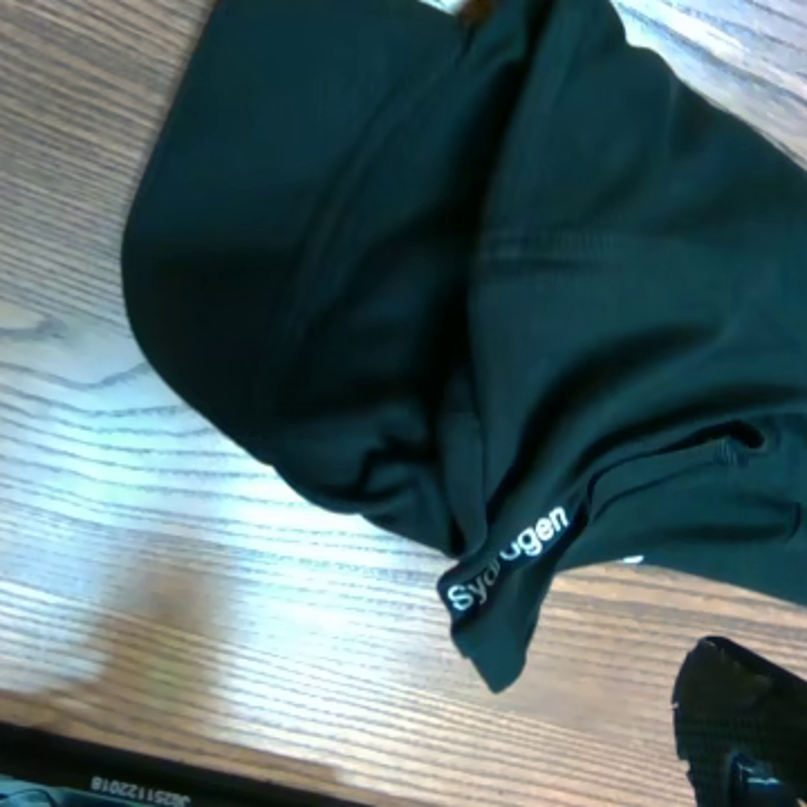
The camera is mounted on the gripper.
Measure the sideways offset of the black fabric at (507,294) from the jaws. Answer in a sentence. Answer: I need to move sideways to line up with the black fabric at (507,294), and the move is 5 centimetres to the right.
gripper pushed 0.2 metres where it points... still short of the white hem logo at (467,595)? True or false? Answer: false
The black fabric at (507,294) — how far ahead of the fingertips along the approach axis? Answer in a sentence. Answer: The approach-axis offset between the TCP and the black fabric at (507,294) is 14 centimetres.
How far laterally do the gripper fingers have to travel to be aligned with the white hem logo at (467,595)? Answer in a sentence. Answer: The left-right offset of the white hem logo at (467,595) with respect to the end effector is 4 centimetres to the right.
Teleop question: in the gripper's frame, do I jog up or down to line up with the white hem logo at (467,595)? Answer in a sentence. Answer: To aim directly at the white hem logo at (467,595), the end effector must shift, in its own frame, down.
